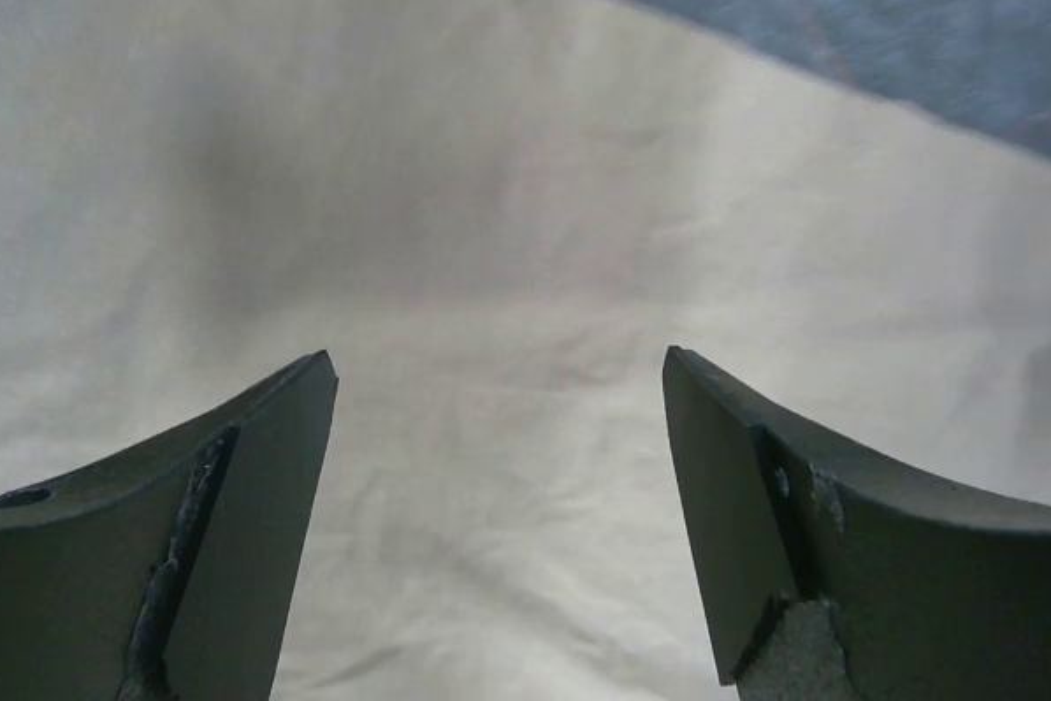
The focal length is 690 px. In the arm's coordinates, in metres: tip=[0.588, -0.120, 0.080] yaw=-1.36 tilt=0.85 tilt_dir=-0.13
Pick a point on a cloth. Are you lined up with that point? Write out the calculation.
Cloth: at (269, 122)
Going straight down, the gripper lands at: (431, 330)
Gap right in the image ≈ -0.043 m
Gap up in the image ≈ 0.057 m
Image right, in the arm's axes = (cos(yaw), sin(yaw)) = (cos(-1.36), sin(-1.36)) = (0.209, -0.978)
Image up, in the arm's axes = (-sin(yaw), cos(yaw)) = (0.978, 0.209)
Move = gap right × image right + gap up × image up = -0.043 × (0.209, -0.978) + 0.057 × (0.978, 0.209) = (0.047, 0.054) m
Target = tip + move = (0.588, -0.120) + (0.047, 0.054) = (0.635, -0.066) m
Length of the move = √(0.047² + 0.054²) = 0.072 m
Lined up (within 0.02 m)? 0.072 ≥ 0.02, so no
